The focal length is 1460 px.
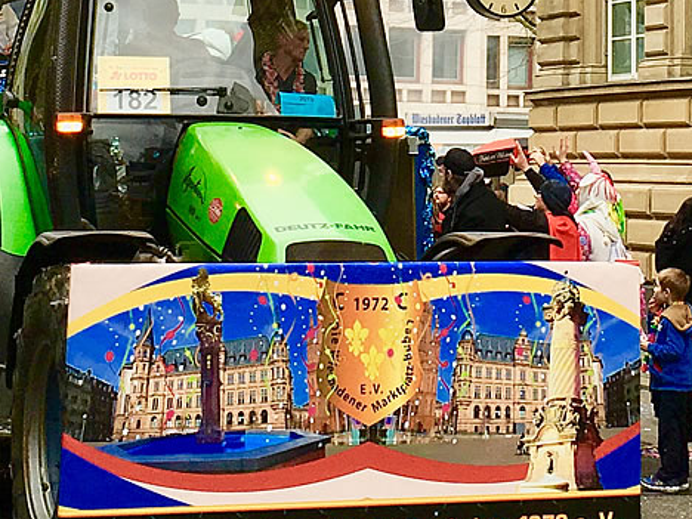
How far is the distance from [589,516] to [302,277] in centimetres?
149

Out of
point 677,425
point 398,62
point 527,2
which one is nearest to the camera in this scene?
point 677,425

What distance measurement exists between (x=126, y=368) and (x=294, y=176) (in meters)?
1.25

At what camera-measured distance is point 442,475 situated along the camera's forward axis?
5444mm

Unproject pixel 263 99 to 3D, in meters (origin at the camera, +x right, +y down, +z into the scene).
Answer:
(-0.38, -0.73, 6.65)

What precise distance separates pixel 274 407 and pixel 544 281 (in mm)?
1139

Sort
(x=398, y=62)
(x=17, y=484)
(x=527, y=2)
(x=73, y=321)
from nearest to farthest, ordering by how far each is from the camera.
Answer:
(x=73, y=321) → (x=17, y=484) → (x=527, y=2) → (x=398, y=62)

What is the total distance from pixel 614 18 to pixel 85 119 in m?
13.7

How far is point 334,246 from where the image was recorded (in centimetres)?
555

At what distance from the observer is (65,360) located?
5.03 meters

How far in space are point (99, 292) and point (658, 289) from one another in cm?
473

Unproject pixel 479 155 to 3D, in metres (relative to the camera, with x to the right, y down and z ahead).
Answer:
(1.11, -0.87, 12.26)

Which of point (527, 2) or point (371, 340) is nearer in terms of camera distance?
point (371, 340)

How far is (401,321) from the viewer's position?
5.31m

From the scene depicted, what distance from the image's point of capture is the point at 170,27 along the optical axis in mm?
6612

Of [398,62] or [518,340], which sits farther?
[398,62]

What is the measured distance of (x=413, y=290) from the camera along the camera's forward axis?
17.4ft

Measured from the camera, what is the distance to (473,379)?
5.44 meters

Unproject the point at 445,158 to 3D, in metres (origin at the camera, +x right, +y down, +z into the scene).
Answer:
(0.76, -0.77, 11.21)

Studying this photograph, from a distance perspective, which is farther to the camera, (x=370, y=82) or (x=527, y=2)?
(x=527, y=2)

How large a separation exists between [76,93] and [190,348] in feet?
5.78

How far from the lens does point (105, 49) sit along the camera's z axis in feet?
21.2

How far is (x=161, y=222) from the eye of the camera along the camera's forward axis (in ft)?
21.1
